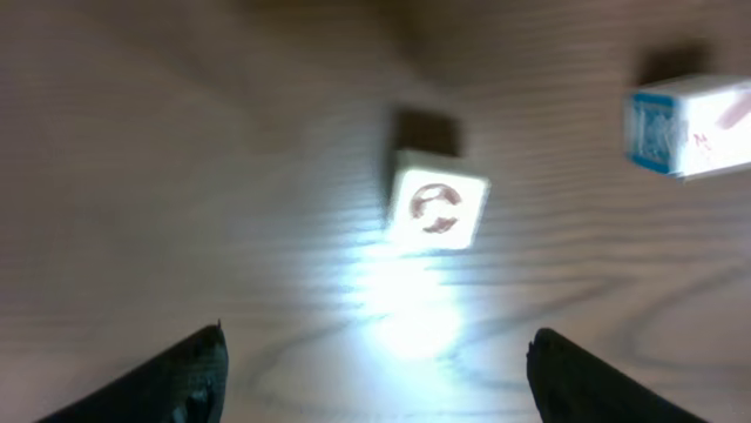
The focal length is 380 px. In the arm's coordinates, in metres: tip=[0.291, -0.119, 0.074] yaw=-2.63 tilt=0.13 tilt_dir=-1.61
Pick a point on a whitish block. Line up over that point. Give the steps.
Whitish block: pixel (439, 193)
Going straight down, the gripper lands at: (363, 224)
Error right in the picture ~ 0.028 m
Error up in the picture ~ 0.023 m
Picture right, in the arm's axes = (cos(yaw), sin(yaw)) = (cos(-2.63), sin(-2.63)) = (-0.872, -0.490)
Picture up, in the arm's axes = (-sin(yaw), cos(yaw)) = (0.490, -0.872)
Move = error right * picture right + error up * picture up = 0.028 * (-0.872, -0.490) + 0.023 * (0.490, -0.872) = (-0.013, -0.034) m
Goal = tip + move = (0.291, -0.119) + (-0.013, -0.034) = (0.278, -0.153) m
Length of the move = sqrt((-0.013)**2 + (-0.034)**2) = 0.036 m
Lined up to begin with (within 0.02 m)? 0.036 >= 0.02, so no
